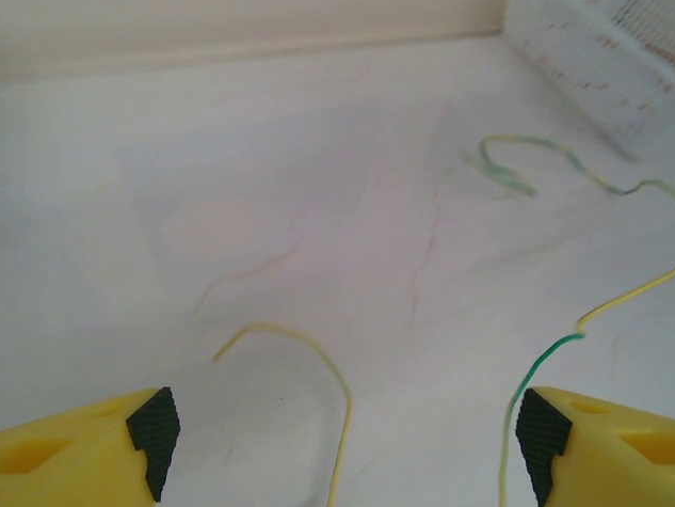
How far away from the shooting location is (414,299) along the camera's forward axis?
13.07 inches

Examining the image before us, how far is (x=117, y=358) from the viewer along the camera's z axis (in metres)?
0.278

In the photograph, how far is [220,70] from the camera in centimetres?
47.1

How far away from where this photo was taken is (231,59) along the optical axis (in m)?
0.487

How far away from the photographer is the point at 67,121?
0.397 meters

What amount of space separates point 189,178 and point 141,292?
0.118 metres

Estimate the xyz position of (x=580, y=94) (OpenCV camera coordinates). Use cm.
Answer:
(29.0, -19.0, 49.4)

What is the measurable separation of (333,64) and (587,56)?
287mm

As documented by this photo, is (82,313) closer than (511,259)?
Yes

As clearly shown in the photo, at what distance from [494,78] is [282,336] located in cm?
43.8

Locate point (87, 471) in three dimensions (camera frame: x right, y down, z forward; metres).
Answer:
(-0.039, 0.034, 0.065)

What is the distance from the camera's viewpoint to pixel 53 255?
315 mm

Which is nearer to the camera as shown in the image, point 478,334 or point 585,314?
point 478,334

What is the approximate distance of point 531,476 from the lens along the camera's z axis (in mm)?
89

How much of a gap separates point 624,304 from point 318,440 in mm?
283

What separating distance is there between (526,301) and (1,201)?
1.427 feet

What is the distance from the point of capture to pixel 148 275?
31.5 cm

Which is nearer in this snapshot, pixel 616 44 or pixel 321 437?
pixel 321 437

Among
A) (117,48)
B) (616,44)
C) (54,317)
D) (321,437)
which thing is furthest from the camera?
(117,48)

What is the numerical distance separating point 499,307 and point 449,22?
1.501ft

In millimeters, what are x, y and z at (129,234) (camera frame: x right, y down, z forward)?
(-166, -15, 333)

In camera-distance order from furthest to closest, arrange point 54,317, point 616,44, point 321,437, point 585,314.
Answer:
point 616,44, point 585,314, point 54,317, point 321,437

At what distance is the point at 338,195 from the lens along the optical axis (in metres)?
0.385
